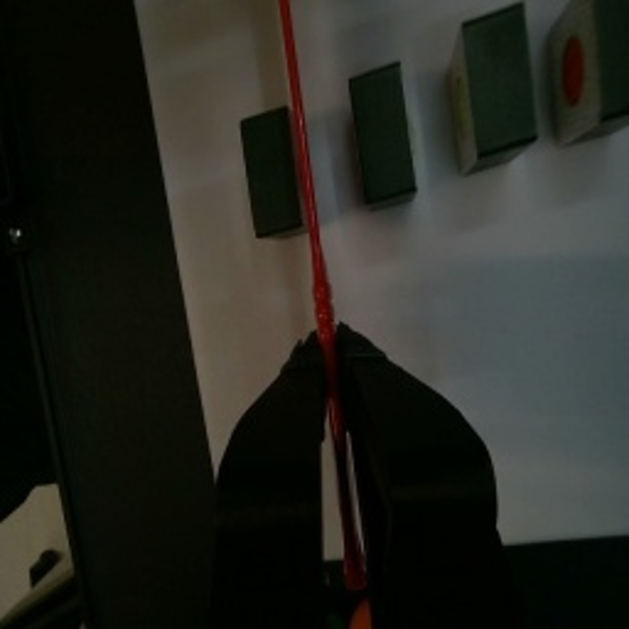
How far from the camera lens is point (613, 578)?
187 millimetres

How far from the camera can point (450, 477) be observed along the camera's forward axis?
7.2cm

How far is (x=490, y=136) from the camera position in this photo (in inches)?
5.64

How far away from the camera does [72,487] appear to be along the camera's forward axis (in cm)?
24.5

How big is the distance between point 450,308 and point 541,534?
3.84 inches

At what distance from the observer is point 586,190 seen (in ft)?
0.564

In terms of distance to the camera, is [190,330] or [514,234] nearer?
[514,234]

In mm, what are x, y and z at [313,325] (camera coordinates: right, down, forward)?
(-2, 4, 203)

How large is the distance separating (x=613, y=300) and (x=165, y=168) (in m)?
0.229

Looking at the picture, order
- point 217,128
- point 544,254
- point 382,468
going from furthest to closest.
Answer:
1. point 217,128
2. point 544,254
3. point 382,468

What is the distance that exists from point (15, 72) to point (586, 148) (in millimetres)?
306

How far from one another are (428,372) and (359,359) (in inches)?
3.71

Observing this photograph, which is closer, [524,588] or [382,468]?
[382,468]

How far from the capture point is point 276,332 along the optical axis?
0.682ft

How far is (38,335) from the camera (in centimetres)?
23.5

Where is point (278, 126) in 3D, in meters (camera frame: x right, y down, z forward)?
(-0.016, -0.059, 0.161)

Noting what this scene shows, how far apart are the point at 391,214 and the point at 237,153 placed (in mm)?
84

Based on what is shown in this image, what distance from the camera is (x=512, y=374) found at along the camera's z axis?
0.186 metres

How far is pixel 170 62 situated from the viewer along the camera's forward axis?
204mm

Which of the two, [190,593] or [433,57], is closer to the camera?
[433,57]

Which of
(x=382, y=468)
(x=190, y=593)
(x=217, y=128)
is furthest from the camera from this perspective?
(x=190, y=593)

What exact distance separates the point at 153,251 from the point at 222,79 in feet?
0.264

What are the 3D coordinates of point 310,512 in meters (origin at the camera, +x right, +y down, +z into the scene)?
(-0.001, 0.027, 0.070)
